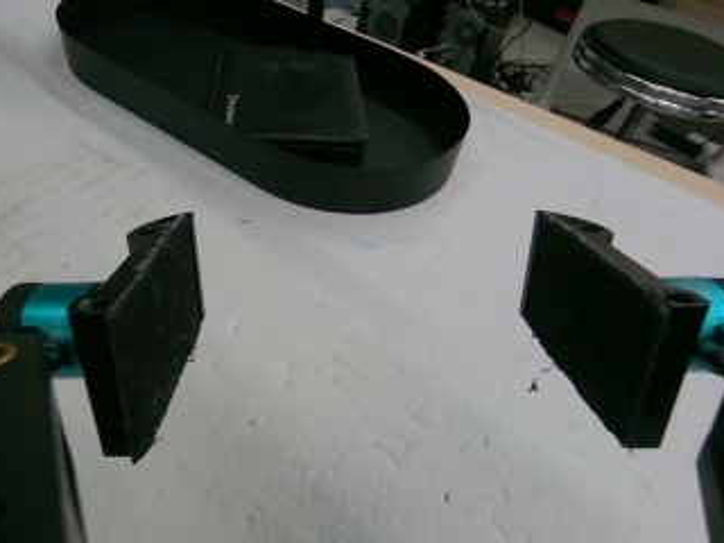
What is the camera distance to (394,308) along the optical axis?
225 millimetres

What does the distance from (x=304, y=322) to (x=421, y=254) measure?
0.250ft

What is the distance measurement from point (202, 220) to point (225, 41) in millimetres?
212

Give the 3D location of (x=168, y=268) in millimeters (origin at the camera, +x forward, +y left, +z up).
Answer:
(90, 37, 1)

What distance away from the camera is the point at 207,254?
0.225m

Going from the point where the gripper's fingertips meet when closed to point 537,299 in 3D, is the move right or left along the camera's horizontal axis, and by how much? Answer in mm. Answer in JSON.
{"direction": "right", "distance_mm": 40}

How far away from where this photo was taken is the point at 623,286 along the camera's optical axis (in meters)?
0.085

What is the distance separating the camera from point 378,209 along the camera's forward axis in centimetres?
26.7

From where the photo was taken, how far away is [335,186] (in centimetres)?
25.0

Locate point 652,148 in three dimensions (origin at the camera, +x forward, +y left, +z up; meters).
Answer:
(1.818, -1.024, 0.437)

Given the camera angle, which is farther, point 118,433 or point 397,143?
point 397,143

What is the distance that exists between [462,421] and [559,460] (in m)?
0.038

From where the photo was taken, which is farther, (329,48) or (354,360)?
(329,48)

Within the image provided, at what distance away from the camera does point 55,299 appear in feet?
0.256

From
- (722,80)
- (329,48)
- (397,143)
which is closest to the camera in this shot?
(397,143)

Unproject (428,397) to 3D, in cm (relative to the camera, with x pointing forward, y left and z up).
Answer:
(19.7, -2.6, -5.0)

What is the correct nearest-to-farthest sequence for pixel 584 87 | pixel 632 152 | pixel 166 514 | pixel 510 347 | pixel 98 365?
pixel 98 365, pixel 166 514, pixel 510 347, pixel 632 152, pixel 584 87

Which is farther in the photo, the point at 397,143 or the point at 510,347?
the point at 397,143

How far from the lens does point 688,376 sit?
23.2 centimetres

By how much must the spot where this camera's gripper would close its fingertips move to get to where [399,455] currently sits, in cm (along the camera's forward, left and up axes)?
(6.5, -1.3, -6.0)

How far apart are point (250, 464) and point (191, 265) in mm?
90

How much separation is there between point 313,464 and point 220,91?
0.234m

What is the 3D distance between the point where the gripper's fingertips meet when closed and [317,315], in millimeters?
104

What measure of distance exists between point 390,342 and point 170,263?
0.438 feet

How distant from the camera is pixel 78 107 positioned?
287mm

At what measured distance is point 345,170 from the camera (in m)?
0.242

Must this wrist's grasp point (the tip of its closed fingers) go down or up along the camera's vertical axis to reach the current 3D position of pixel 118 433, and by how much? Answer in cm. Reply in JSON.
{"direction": "down", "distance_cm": 1.9}
